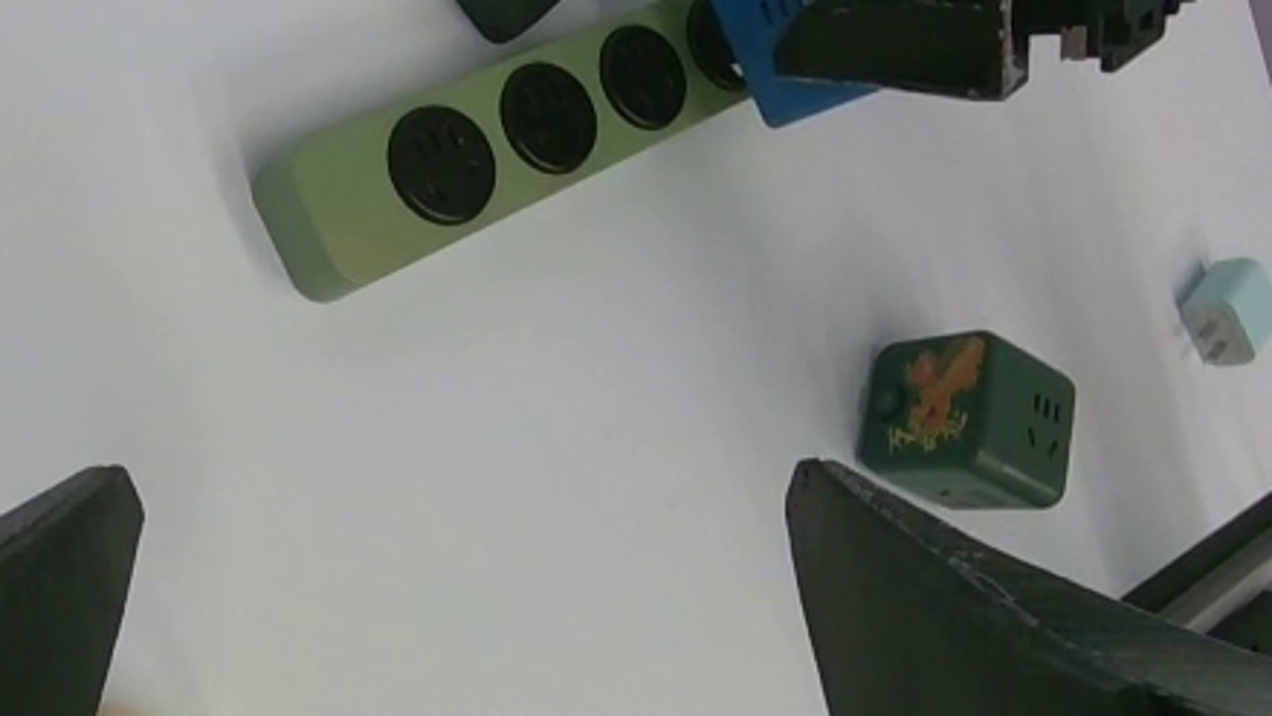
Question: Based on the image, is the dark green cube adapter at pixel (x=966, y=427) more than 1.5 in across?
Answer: yep

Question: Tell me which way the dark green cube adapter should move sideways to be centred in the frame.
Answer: left

